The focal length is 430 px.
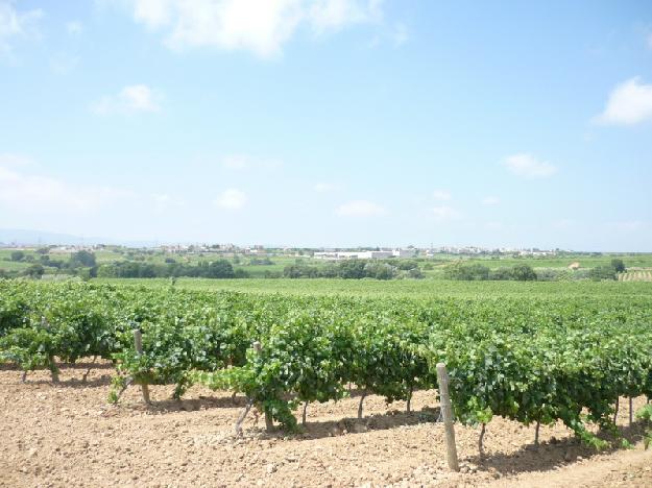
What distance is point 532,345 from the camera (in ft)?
27.4

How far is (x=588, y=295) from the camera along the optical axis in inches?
1682

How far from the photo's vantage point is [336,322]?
9438 mm

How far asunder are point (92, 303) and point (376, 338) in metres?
10.4

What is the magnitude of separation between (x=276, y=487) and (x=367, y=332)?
4.29 m

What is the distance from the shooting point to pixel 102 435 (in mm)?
7652

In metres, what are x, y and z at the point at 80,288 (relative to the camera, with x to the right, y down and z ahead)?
(-15.01, 2.71, 26.44)

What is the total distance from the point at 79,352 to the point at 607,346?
12950 mm

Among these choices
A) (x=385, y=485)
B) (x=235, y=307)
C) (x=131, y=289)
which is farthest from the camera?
(x=131, y=289)

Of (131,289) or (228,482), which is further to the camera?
(131,289)

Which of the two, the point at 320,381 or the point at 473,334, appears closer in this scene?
the point at 320,381

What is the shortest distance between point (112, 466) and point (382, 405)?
20.0 ft

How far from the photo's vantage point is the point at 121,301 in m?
16.9

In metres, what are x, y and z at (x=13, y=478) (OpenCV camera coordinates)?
(-4.33, 3.24, 5.97)

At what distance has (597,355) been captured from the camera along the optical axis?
8.20m

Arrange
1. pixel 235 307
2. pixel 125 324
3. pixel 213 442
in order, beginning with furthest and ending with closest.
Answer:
pixel 235 307
pixel 125 324
pixel 213 442

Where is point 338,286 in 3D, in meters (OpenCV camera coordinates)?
(1.81, 6.11, 62.47)

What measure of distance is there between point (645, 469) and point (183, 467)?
264 inches

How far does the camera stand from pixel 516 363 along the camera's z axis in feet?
23.4

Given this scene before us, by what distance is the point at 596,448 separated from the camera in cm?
762

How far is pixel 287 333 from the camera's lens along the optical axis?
8.20 meters

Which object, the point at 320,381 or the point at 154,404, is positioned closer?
the point at 320,381

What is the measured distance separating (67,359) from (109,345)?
79.8 inches
